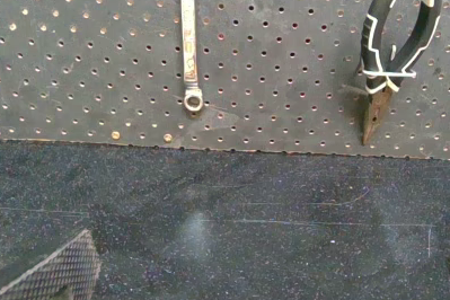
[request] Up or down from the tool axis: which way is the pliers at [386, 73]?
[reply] down
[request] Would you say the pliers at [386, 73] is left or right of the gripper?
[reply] right
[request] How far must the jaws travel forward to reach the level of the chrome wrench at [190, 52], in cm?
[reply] 24.8 centimetres
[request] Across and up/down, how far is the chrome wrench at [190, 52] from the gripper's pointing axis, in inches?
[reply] 3.3 inches left; 0.9 inches down
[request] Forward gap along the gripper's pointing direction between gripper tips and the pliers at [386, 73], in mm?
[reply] 226 millimetres
